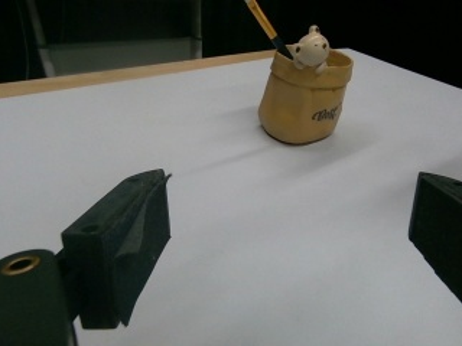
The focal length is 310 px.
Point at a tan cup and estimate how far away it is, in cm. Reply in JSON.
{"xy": [299, 108], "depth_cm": 28.5}
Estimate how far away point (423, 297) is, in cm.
18.5
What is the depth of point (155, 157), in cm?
26.9
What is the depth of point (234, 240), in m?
0.20
